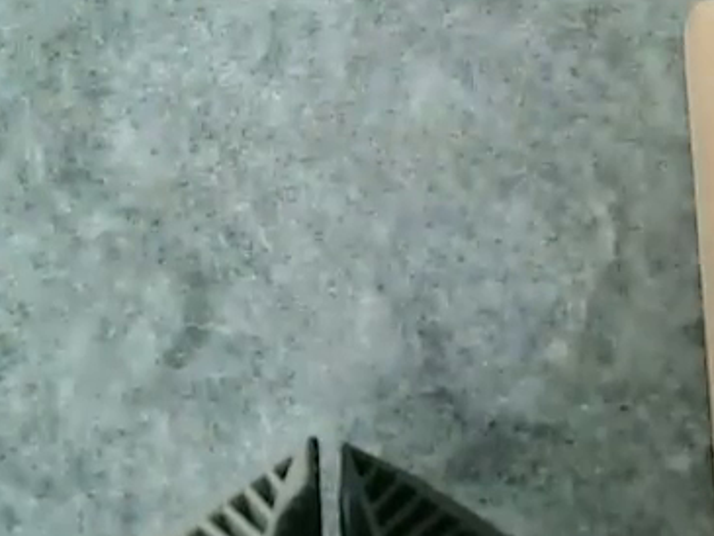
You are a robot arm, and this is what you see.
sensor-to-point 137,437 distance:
14.6 centimetres
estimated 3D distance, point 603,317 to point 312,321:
4.8 centimetres
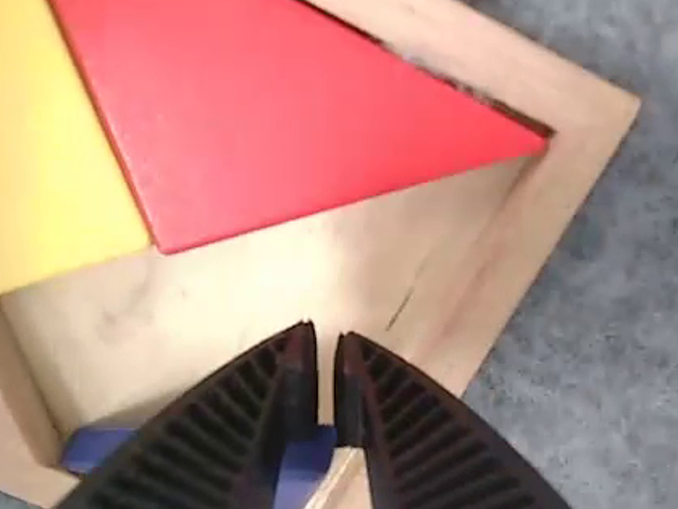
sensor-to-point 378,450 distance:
10.1 centimetres
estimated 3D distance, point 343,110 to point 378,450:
5.5 centimetres
